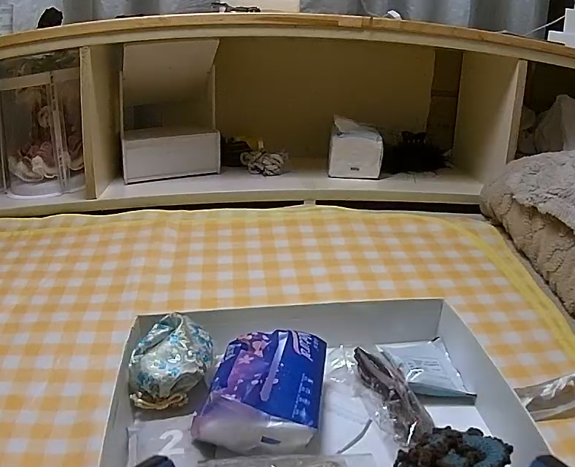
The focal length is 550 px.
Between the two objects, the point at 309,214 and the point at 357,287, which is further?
the point at 309,214

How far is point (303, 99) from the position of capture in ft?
3.44

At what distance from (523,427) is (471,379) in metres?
0.10

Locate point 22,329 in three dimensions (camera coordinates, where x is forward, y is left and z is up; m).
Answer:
(0.554, 0.301, -0.096)

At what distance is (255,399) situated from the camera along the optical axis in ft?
1.23

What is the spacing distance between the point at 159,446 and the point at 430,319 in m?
0.30

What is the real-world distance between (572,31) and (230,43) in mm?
629

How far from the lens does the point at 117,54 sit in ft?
2.85

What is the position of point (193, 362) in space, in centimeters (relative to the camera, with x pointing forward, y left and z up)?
(44.3, 8.0, -10.6)

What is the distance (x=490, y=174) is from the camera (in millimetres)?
921

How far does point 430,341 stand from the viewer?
54.2 centimetres

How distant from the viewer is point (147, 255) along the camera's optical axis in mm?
709

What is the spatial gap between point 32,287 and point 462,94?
86.4 centimetres

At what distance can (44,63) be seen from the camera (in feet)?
2.69

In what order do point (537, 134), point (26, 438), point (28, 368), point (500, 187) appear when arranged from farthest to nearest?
1. point (537, 134)
2. point (500, 187)
3. point (28, 368)
4. point (26, 438)

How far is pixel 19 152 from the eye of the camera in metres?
0.90

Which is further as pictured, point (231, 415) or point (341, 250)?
point (341, 250)

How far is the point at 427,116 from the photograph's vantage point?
3.565 ft

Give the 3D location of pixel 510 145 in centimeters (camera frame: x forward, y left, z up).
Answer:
(85.8, -37.0, 15.9)

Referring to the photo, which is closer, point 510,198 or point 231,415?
point 231,415

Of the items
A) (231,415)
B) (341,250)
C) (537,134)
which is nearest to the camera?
(231,415)

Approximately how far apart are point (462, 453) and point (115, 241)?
56.6 centimetres

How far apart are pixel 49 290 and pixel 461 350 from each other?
48.5 cm
